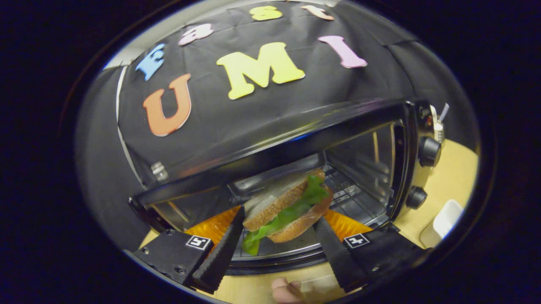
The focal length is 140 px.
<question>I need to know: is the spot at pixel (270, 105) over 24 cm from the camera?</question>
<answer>yes</answer>
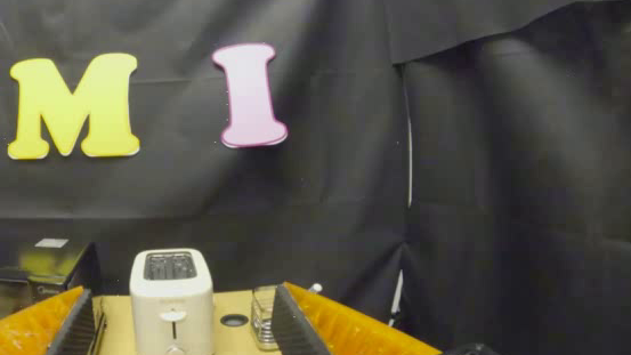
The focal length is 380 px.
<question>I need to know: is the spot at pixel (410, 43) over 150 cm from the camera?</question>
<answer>no</answer>
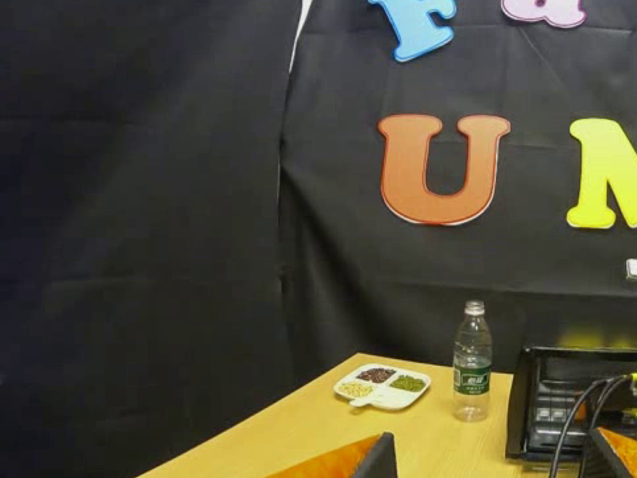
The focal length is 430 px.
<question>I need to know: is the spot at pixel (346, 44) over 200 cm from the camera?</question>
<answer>no</answer>
